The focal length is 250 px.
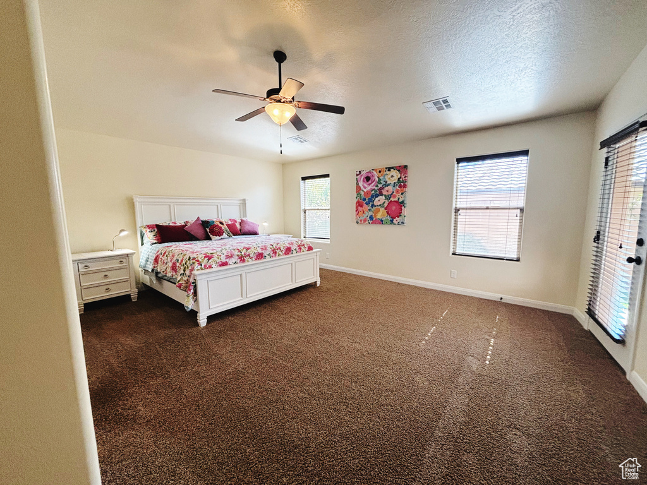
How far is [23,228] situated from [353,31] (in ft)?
6.50

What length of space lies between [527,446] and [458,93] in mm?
2833

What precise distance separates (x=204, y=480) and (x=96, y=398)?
1.11 metres

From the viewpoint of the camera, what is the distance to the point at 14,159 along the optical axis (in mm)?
502

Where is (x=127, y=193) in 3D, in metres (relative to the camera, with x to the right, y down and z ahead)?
(-3.05, -0.76, 3.90)

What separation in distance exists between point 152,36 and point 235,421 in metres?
2.61

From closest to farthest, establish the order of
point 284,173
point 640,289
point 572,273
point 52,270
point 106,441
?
point 52,270
point 106,441
point 640,289
point 572,273
point 284,173

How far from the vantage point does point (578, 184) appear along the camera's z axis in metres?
2.94

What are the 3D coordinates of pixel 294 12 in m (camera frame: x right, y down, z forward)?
(-0.18, -1.41, 1.54)

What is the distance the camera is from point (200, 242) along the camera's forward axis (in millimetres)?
3863

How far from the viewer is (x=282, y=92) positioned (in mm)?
2023

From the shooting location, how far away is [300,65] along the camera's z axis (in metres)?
2.07

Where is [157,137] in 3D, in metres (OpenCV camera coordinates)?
(-2.51, -1.58, 3.78)

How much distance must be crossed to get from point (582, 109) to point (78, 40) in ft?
15.4

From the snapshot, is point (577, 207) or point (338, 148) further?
point (338, 148)

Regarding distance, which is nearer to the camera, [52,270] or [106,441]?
[52,270]

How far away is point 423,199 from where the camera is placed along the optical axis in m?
4.08

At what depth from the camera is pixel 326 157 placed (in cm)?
523

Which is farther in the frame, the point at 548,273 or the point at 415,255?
the point at 415,255

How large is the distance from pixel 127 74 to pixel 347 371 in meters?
3.12

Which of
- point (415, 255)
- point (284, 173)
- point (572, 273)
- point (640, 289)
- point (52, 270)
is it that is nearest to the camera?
point (52, 270)

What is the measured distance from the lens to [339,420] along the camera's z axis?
156 centimetres

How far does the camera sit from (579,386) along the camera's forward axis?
6.04 feet
